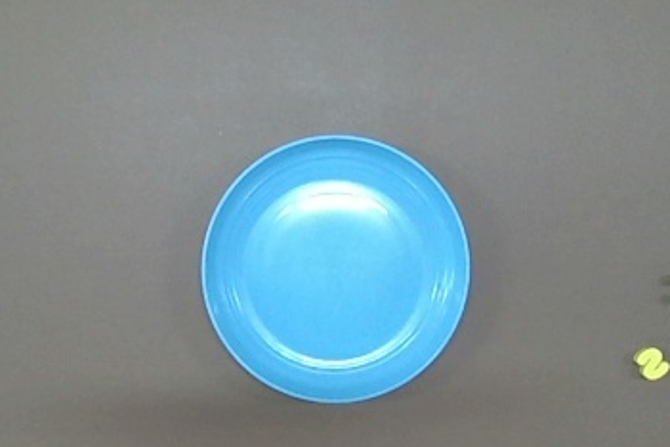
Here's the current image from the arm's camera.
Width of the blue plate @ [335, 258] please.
0.196 m.
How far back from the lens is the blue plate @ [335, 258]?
0.564 m.
